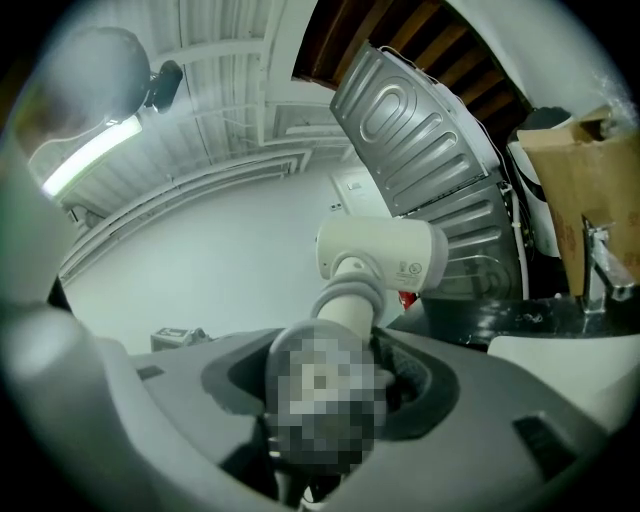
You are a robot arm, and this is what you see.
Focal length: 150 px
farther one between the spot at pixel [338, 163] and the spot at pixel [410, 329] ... The spot at pixel [338, 163]
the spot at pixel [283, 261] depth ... 1.95 m
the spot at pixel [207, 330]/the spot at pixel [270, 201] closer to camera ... The spot at pixel [207, 330]
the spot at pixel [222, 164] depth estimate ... 1.41 m
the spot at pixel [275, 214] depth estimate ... 2.03 m
